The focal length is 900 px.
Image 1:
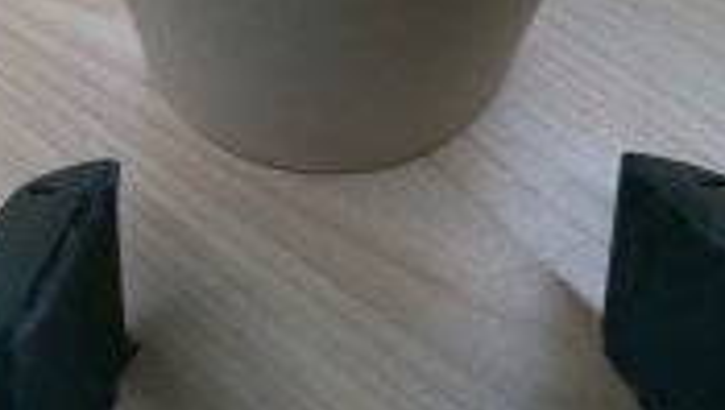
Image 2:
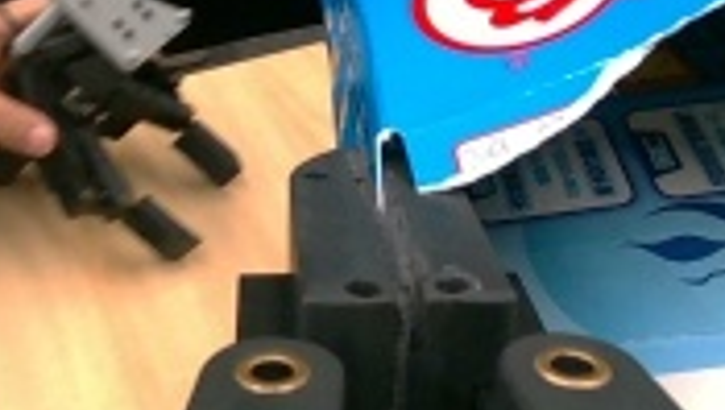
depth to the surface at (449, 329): 3.1 in.
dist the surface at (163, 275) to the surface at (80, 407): 3.6 in.
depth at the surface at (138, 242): 19.6 in.
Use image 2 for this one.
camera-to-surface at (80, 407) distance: 16.3 in.
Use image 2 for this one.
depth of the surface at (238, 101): 23.8 in.
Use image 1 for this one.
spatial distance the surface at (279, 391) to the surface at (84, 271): 1.4 in.
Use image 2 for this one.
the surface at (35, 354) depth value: 17.1 in.
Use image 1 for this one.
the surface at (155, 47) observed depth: 3.8 in.
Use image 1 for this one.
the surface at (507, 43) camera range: 4.3 in.
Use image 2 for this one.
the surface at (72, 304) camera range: 18.2 in.
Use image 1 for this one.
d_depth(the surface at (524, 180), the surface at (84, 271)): 1.8 in.
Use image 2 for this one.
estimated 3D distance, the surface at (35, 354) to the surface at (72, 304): 1.4 in.
